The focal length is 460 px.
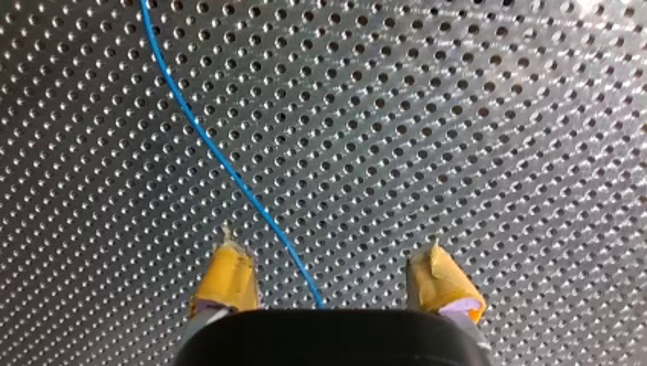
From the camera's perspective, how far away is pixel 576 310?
0.436 m

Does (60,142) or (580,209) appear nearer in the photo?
(580,209)

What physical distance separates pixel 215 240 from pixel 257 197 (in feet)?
0.221

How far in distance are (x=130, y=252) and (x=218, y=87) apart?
0.206 meters

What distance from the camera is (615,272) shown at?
41.1 cm

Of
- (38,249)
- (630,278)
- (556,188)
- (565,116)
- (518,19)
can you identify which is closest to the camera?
(518,19)

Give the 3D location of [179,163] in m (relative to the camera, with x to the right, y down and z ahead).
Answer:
(-0.131, -0.029, 0.413)

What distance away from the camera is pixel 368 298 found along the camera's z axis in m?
0.460

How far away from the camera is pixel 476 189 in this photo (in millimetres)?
393

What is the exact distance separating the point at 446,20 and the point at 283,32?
0.120 metres

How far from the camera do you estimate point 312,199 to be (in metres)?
0.414

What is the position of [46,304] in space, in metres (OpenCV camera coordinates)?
(-0.314, 0.122, 0.520)

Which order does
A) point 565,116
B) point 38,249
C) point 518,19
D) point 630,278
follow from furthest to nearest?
point 38,249
point 630,278
point 565,116
point 518,19

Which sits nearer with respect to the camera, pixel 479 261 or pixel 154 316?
pixel 479 261

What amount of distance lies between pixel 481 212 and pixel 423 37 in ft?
0.518

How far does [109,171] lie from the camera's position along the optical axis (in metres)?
0.426

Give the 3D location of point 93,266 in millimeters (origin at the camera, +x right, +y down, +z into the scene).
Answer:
(-242, 74, 483)

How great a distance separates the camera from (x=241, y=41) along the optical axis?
14.00 inches

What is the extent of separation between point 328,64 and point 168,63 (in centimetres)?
12.9

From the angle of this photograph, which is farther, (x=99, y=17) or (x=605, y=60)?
(x=99, y=17)

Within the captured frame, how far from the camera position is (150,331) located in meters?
0.520

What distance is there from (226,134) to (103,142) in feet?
0.385

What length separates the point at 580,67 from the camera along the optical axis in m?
0.338
